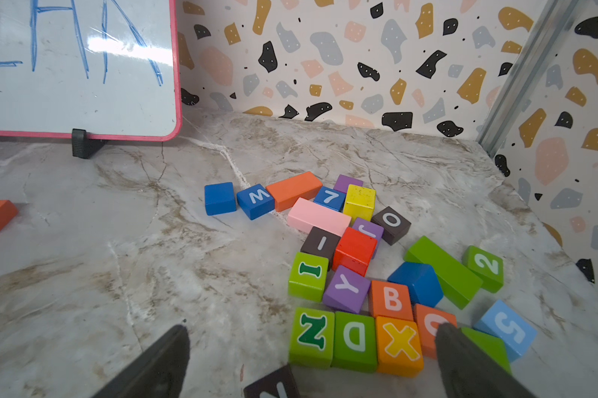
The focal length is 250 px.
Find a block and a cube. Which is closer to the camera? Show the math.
Block: pixel (459, 281), depth ≈ 21.3 cm
Cube: pixel (354, 336), depth ≈ 17.4 cm
Compare the depths: 17.4 < 21.3
Answer: cube
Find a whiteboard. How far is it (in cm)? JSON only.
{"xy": [69, 53], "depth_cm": 29.3}
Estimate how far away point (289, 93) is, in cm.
45.9
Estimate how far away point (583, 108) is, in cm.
32.3
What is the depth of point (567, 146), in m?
0.338
